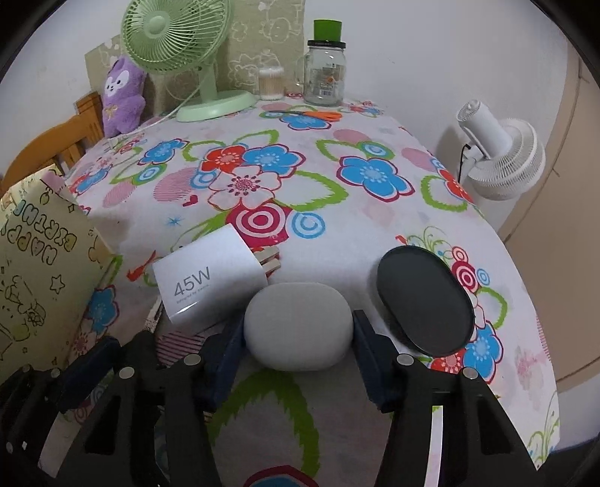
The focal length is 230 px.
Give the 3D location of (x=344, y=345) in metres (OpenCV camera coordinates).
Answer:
(0.022, 0.041, 0.100)

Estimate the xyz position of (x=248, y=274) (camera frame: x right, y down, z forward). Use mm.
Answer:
(-25, 9, 117)

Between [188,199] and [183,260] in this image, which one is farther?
[188,199]

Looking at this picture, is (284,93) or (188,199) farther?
(284,93)

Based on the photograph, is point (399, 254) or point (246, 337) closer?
point (246, 337)

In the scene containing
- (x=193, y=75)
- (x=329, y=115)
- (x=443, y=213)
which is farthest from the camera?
(x=193, y=75)

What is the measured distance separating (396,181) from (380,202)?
0.05 m

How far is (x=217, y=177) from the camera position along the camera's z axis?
0.706ft

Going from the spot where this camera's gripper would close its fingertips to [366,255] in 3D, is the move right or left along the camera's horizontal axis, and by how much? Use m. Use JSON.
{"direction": "right", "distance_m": 0.047}

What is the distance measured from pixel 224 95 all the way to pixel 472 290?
536 mm

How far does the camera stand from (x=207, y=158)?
0.24m

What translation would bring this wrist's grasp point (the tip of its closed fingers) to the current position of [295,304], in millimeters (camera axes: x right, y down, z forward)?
(-2, -14, -19)

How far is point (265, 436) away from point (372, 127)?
1.299ft

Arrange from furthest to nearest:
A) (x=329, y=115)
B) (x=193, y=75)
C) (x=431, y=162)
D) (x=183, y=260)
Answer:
(x=193, y=75) > (x=329, y=115) > (x=431, y=162) > (x=183, y=260)

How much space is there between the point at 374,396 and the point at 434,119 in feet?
2.44

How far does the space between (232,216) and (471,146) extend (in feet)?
2.09

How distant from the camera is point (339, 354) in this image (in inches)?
3.89

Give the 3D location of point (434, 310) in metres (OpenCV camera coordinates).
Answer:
(0.077, 0.030, 0.112)

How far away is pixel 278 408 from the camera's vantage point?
0.318ft

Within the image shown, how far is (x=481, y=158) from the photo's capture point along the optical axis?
1.442 feet

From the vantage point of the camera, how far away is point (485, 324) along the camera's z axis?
0.12 meters

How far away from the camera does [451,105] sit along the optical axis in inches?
18.27

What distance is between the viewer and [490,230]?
0.18 m

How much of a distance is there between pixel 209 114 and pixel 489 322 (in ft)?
1.59

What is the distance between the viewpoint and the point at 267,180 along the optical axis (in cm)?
20.8

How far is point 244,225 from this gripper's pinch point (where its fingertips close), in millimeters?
85

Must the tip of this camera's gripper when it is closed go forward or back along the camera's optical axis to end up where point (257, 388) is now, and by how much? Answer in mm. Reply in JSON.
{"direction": "back", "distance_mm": 26}
